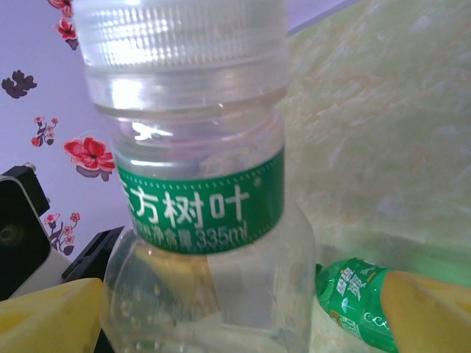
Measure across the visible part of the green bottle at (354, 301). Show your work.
True size ≈ 5.9 cm
Edges: (351, 259), (358, 337)
Size in the image = √((358 - 351)² + (337 - 259)²) = 78 px
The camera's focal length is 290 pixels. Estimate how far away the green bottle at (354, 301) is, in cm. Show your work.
Depth = focal length · true size / size in the image = 290 · 5.9 / 78 = 21.9 cm
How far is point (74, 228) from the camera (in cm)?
63.2
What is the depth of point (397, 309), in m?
0.08
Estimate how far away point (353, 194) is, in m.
0.32
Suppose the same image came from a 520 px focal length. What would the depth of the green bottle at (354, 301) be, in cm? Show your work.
Depth = focal length · true size / size in the image = 520 · 5.9 / 78 = 39.3 cm
